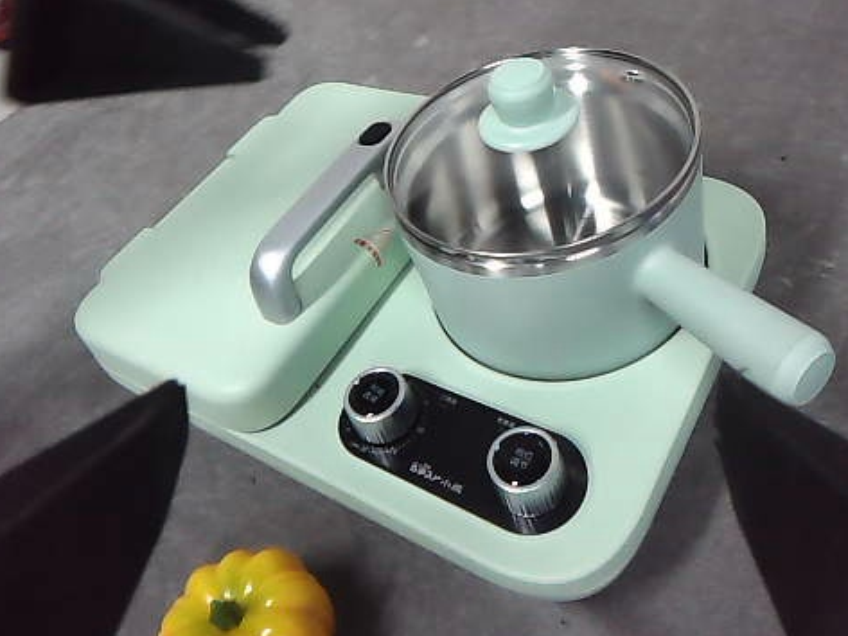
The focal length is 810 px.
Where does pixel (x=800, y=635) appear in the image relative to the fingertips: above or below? Below.
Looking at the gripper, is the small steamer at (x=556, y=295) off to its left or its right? Right.
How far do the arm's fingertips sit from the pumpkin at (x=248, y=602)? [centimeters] Around 29.8 centimeters.
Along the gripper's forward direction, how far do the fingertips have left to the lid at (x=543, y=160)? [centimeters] Around 26.8 centimeters.
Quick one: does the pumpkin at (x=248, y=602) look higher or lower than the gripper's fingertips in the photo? Lower.
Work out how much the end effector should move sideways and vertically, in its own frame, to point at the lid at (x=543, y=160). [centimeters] 4.4 centimeters to the right, then 4.7 centimeters down.
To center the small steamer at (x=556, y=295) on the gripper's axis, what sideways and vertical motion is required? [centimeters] 4.6 centimeters to the right, then 9.2 centimeters down.
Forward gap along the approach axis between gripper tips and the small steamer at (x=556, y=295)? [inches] Around 8.4 inches.
